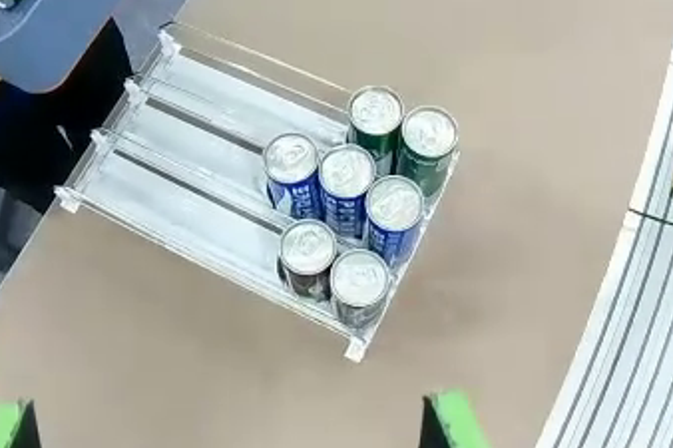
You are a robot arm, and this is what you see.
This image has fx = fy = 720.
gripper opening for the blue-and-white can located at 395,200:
0.048 m
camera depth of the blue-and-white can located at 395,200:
0.614 m
